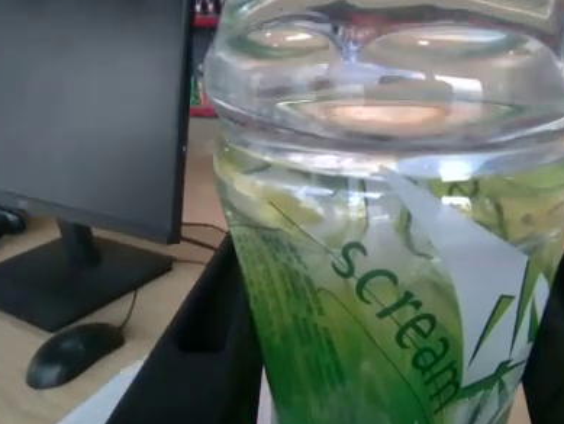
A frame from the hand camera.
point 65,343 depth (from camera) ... 18.8 in
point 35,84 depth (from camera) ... 21.1 in
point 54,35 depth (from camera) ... 19.9 in
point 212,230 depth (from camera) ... 28.9 in
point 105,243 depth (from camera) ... 29.1 in
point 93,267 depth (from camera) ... 26.2 in
